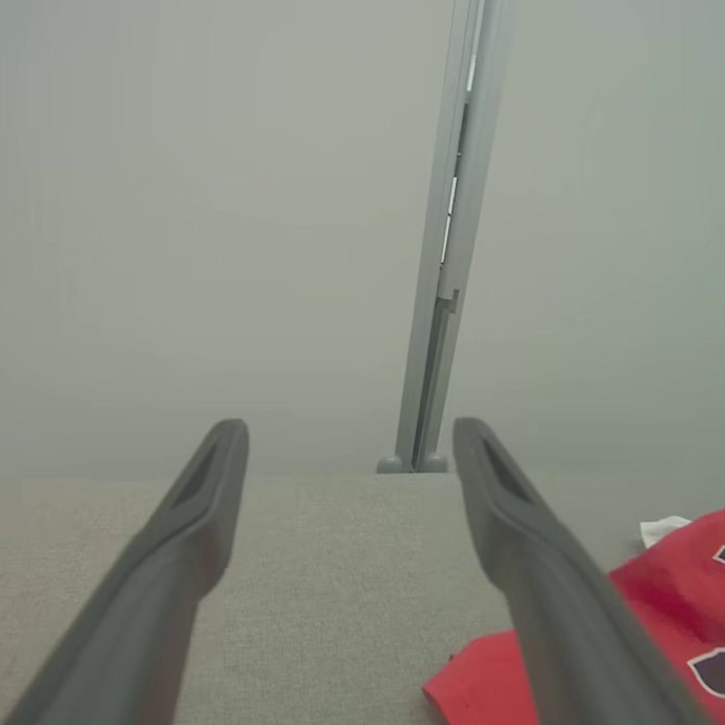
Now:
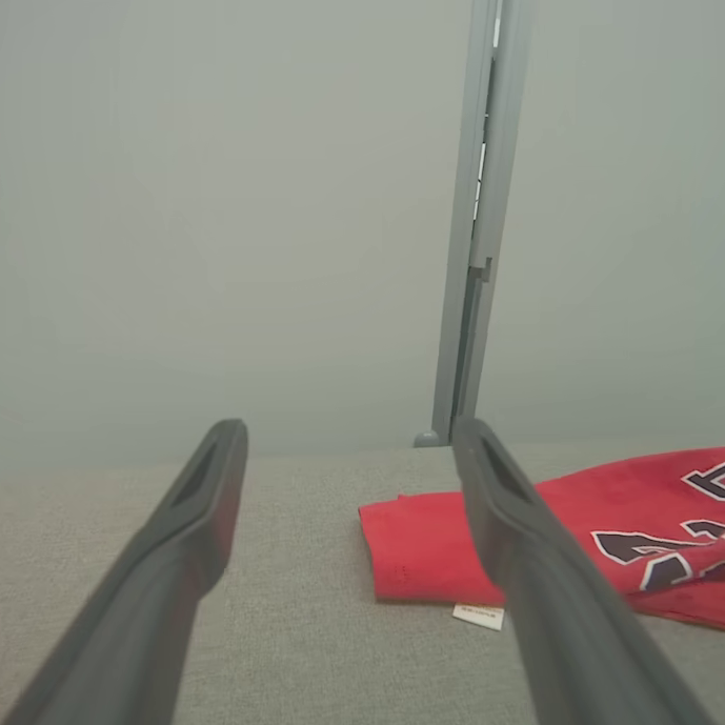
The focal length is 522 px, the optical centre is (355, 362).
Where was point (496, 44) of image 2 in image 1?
[469, 87]
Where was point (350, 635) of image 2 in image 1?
[285, 661]
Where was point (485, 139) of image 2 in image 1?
[456, 173]
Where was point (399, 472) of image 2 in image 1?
[352, 498]
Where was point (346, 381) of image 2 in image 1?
[312, 403]
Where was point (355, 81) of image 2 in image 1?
[333, 112]
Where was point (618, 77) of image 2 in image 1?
[586, 124]
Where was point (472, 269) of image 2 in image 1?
[440, 301]
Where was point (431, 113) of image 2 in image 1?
[406, 147]
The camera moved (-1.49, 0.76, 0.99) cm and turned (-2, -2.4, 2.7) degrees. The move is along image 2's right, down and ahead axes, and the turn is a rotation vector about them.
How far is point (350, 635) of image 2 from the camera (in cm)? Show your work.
Match in image 1: (285, 661)
Lens distortion: small
With the camera's turn undone = (285, 661) rotated by (2, 2.4, -2.7) degrees = (322, 638)
Disparity in x = 322 - 350 = -28 px
Pixels from centre = 322 - 355 = -33 px
Depth = (focal length · move right - pixels from centre · move ahead) / disparity = (522 · (-1.49) - (-33) · 0.99) / (-28) = (-777.78 - (-32.67)) / (-28) = -745.11 / (-28) = 26.6 cm
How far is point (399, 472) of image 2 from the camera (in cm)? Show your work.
Match in image 1: (352, 498)
Lens distortion: small
With the camera's turn undone = (352, 498) rotated by (2, 2.4, -2.7) degrees = (380, 478)
Disparity in x = 380 - 399 = -19 px
Pixels from centre = 380 - 355 = 25 px
Depth = (focal length · move right - pixels from centre · move ahead) / disparity = (522 · (-1.49) - 25 · 0.99) / (-19) = (-777.78 - 24.75) / (-19) = -802.53 / (-19) = 42.2 cm
